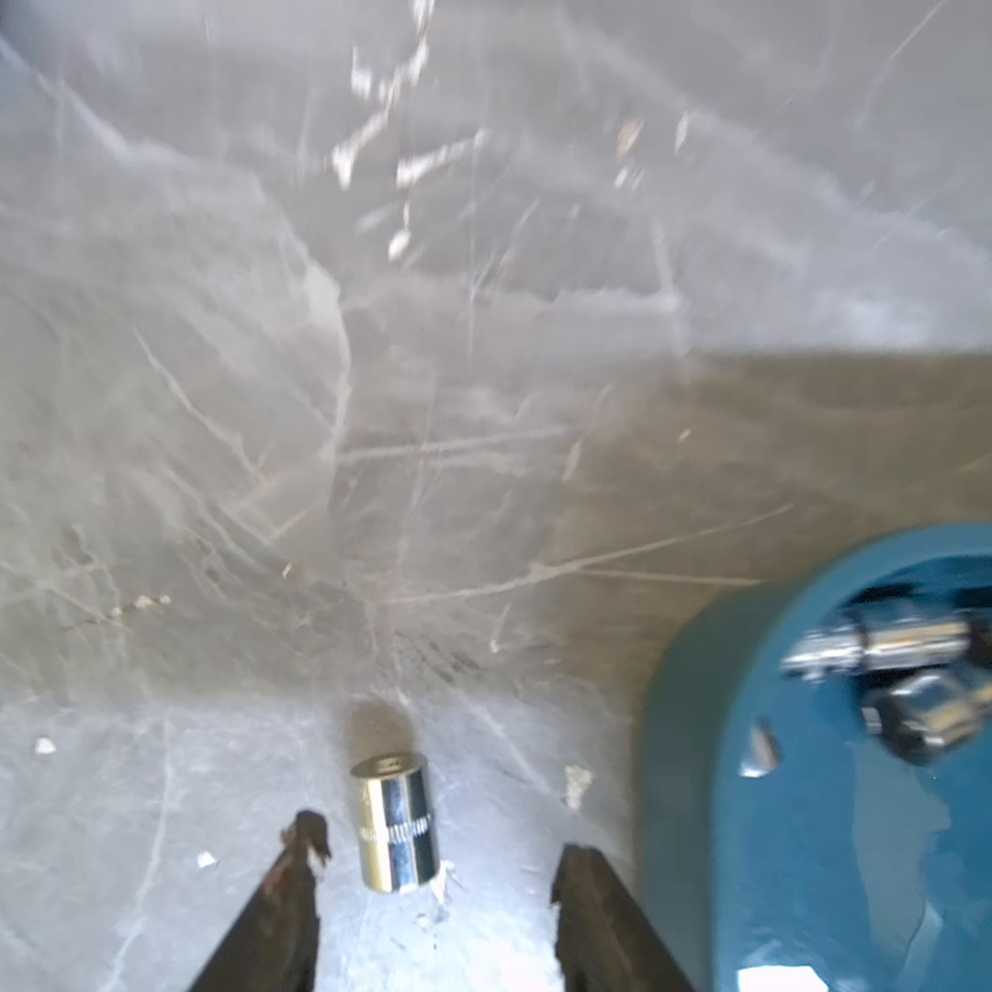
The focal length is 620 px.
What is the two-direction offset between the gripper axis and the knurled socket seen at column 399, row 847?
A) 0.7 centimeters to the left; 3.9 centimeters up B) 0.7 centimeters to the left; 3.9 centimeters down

B

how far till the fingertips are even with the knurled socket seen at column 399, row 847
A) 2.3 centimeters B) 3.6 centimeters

B

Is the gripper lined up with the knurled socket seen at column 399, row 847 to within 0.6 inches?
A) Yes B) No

B

